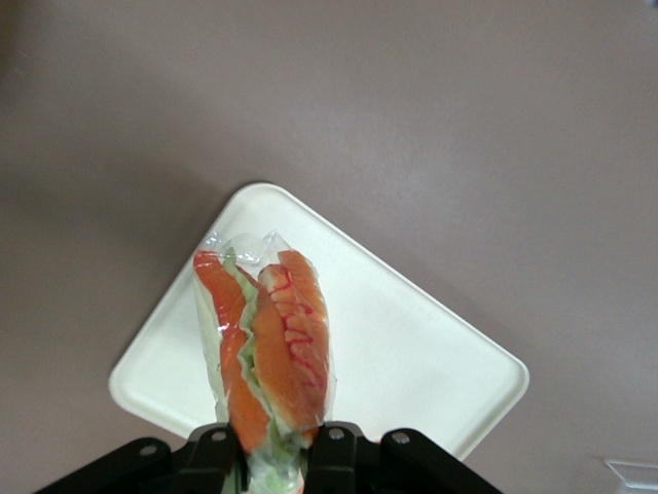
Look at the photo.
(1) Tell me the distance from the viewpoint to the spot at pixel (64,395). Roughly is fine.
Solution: approximately 39 cm
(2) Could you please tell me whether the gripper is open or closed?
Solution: The gripper appears to be closed around the wrapped sandwich.
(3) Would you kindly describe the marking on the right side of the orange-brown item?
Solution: A red zigzag line
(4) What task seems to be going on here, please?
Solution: Picking up or placing a wrapped sandwich at a white tray
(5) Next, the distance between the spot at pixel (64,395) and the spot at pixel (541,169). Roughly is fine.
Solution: approximately 52 cm
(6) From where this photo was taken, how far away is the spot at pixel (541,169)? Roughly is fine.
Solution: approximately 39 cm
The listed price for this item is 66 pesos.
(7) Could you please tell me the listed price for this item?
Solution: The listed price is 66 pesos.
